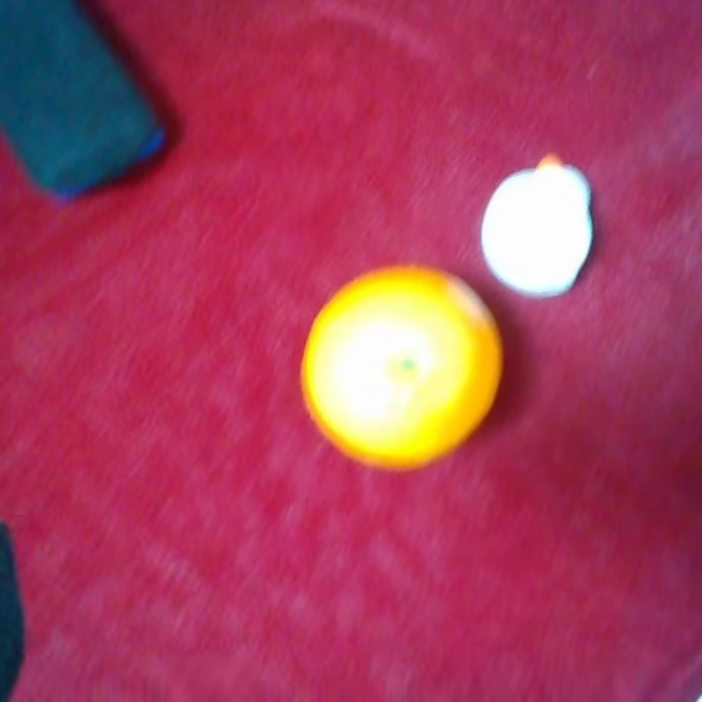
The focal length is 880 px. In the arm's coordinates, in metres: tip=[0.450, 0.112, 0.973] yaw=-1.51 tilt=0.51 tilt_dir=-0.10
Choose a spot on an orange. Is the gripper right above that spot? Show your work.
Orange: at (401, 367)
Where the gripper would land: (319, 489)
Offset right in the image: about 0.026 m
Offset up in the image: about 0.045 m
Image right, in the arm's axes = (cos(yaw), sin(yaw)) = (cos(-1.51), sin(-1.51)) = (0.061, -0.998)
Image up, in the arm's axes = (-sin(yaw), cos(yaw)) = (0.998, 0.061)
Move = offset right * image right + offset up * image up = 0.026 * (0.061, -0.998) + 0.045 * (0.998, 0.061) = (0.046, -0.023) m
New position = tip + move = (0.450, 0.112) + (0.046, -0.023) = (0.496, 0.089) m
Length of the move = sqrt(0.046^2 + (-0.023)^2) = 0.051 m
Lined up (within 0.02 m)? 0.051 >= 0.02, so no
